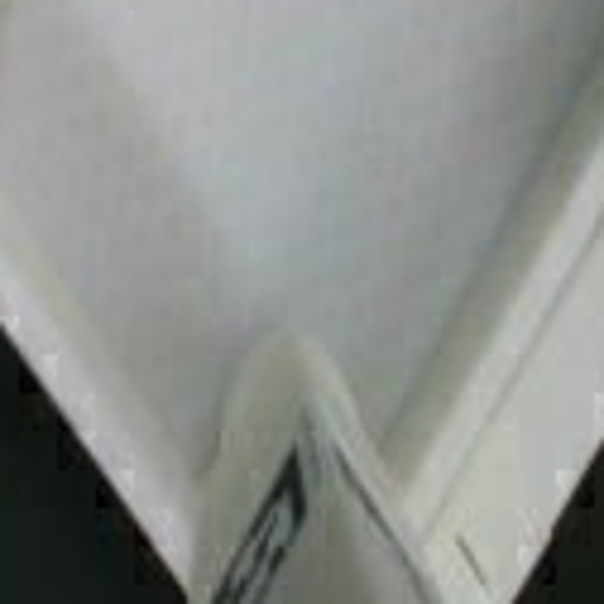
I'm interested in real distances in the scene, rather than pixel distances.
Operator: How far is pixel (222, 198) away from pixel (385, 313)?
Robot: 1.7 in
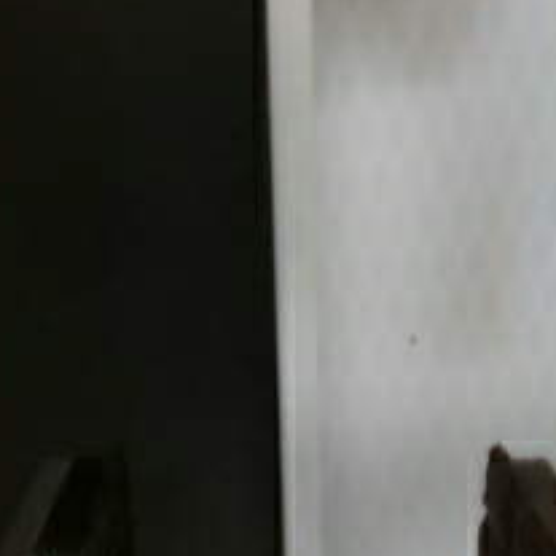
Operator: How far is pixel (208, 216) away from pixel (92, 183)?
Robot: 1.0 in
